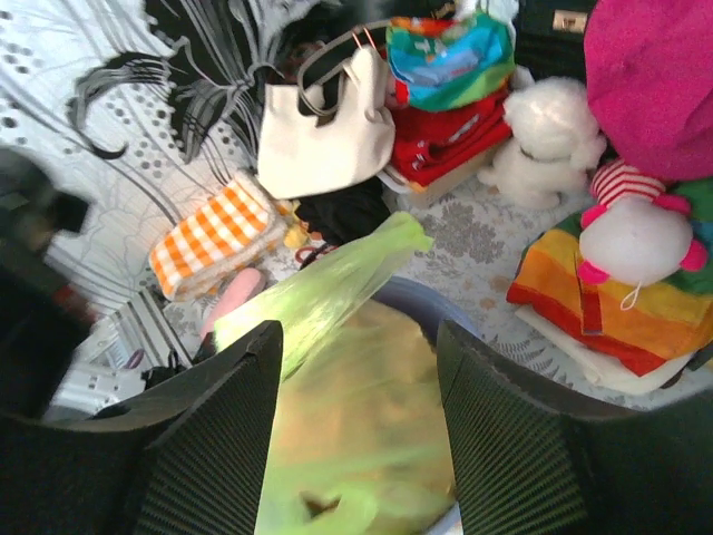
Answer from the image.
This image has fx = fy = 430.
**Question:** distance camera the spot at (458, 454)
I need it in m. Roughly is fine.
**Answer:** 0.11

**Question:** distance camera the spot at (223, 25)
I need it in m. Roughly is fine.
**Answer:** 0.70

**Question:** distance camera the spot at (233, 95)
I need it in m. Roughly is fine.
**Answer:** 0.79

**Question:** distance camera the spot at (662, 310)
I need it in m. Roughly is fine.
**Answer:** 0.54

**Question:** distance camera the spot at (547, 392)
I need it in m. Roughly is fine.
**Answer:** 0.08

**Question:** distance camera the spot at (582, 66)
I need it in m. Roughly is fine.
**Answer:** 0.55

